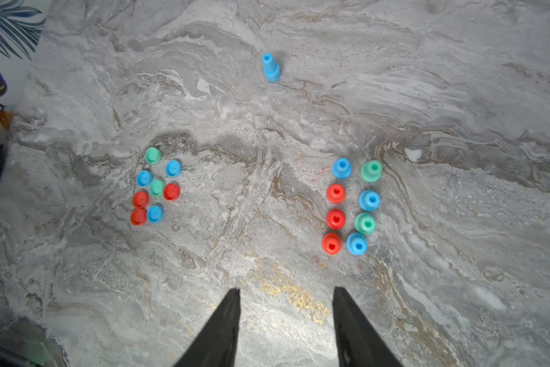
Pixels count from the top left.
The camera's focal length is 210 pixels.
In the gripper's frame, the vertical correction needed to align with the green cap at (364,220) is 6.3 centimetres down.
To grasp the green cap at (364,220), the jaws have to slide right.
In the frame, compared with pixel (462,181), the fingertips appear lower.
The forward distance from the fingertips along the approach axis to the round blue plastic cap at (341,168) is 18.4 centimetres.
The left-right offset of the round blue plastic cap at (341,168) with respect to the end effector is 6.6 centimetres right.
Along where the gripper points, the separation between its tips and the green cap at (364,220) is 14.4 centimetres.
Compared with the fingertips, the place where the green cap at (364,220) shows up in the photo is higher.
